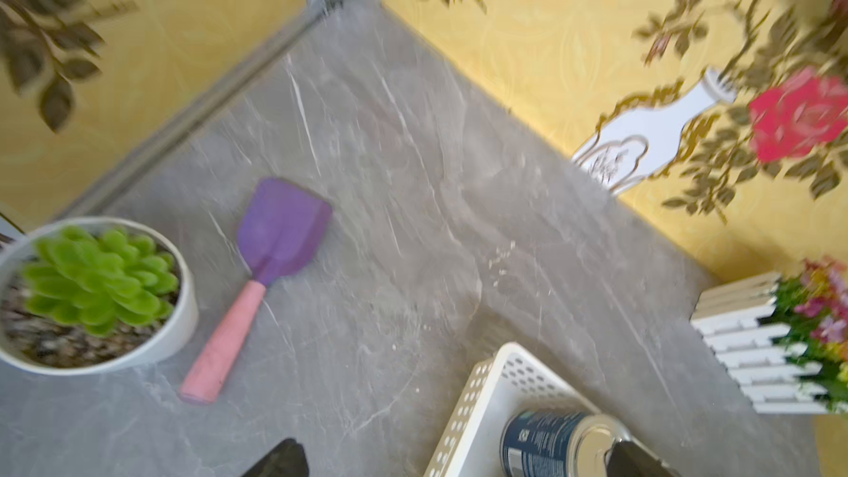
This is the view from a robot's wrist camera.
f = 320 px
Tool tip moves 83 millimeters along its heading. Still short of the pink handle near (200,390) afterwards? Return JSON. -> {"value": true}
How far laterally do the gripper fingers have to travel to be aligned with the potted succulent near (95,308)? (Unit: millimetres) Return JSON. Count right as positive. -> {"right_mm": -194}
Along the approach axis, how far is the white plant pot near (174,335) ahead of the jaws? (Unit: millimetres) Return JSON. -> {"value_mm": 120}
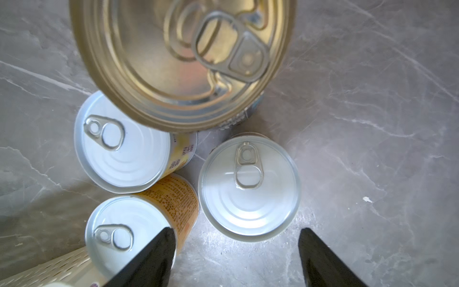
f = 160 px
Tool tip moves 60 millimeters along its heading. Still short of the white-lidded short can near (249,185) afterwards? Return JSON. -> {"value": false}
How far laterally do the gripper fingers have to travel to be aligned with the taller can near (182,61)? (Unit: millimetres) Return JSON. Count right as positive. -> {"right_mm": -22}
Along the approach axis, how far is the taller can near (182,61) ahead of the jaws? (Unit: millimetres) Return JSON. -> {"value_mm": 13}
